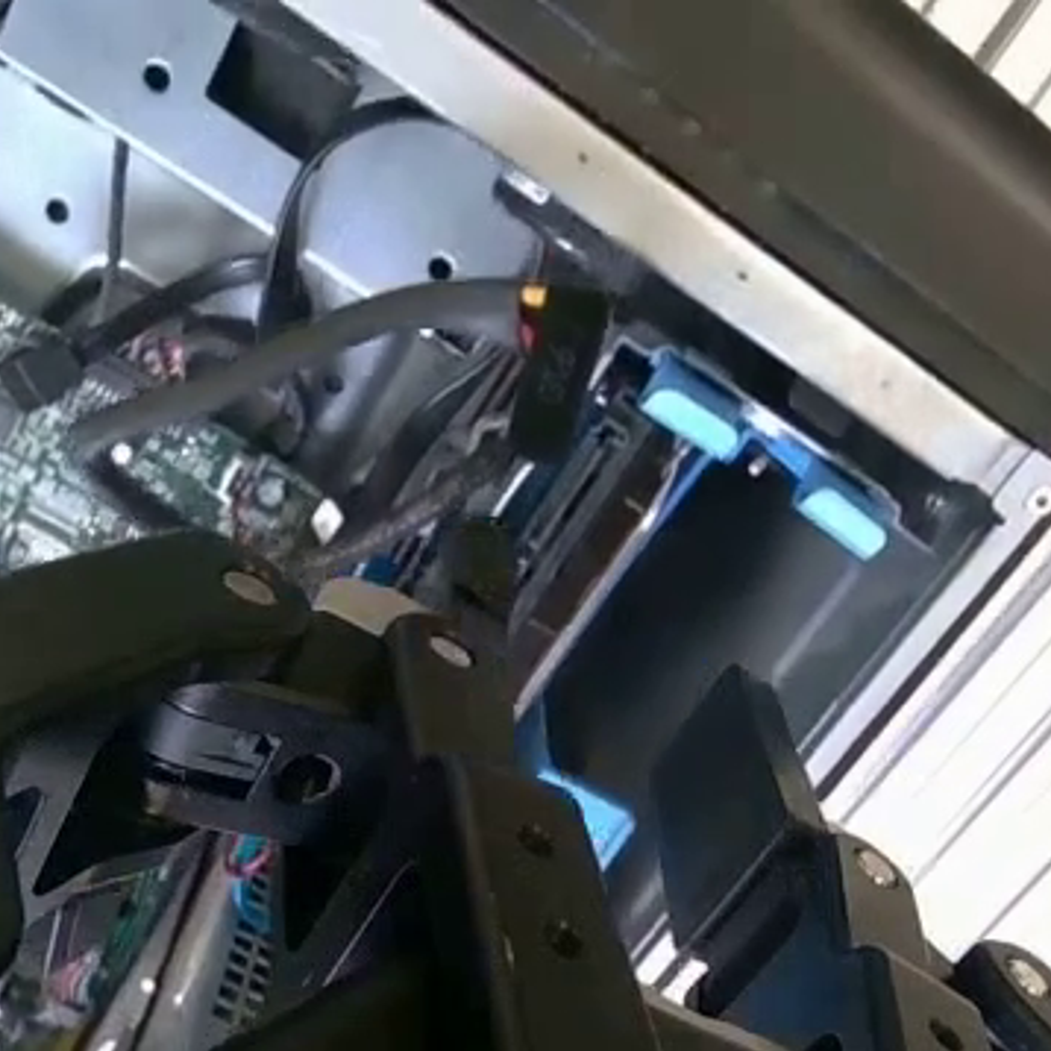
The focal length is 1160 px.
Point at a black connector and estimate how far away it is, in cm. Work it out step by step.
Pixel: (42, 374)
Opposite edges: (7, 390), (77, 355)
Apparent size = sqrt((77 - 7)**2 + (390 - 355)**2) = 78 px
Physical size ~ 1.9 cm
Distance from the camera = focal length * physical size / apparent size = 1160 * 1.9 / 78 = 28.3 cm
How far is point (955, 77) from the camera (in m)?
0.163
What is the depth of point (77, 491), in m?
0.322
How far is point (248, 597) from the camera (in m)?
0.104
